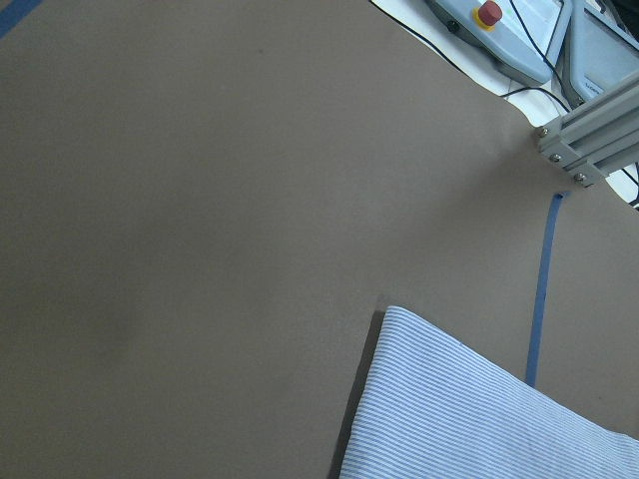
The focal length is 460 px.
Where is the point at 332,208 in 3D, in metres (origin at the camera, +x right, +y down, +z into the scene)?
(0.008, -0.022, 0.304)

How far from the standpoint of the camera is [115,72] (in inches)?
10.53

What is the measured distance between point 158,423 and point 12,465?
0.193ft

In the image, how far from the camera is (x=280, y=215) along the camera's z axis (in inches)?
11.22

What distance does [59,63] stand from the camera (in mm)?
254

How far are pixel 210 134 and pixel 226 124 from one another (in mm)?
14

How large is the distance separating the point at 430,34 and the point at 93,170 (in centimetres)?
48.3

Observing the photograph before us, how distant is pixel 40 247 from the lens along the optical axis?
221 mm

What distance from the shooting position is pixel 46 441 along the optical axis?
19.8 cm

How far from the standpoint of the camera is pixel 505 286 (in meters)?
0.351

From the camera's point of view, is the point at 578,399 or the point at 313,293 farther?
the point at 578,399

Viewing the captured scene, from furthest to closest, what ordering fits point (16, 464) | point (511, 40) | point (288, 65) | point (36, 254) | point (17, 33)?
point (511, 40)
point (288, 65)
point (17, 33)
point (36, 254)
point (16, 464)

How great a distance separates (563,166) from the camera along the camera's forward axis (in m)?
0.422

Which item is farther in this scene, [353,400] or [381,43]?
[381,43]

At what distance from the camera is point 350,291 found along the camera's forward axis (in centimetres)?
29.0

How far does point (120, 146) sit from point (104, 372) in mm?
120

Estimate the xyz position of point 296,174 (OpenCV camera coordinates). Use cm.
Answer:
(-1.5, -4.4, 30.0)

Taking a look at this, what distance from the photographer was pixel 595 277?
1.321 feet

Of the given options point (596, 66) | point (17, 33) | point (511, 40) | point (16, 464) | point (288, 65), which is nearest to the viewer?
point (16, 464)

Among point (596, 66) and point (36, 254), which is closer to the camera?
point (36, 254)

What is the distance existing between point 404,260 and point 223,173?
13.4cm

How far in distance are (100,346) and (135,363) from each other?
0.018m

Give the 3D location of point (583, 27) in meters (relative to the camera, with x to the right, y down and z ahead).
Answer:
(0.402, -0.328, 0.705)
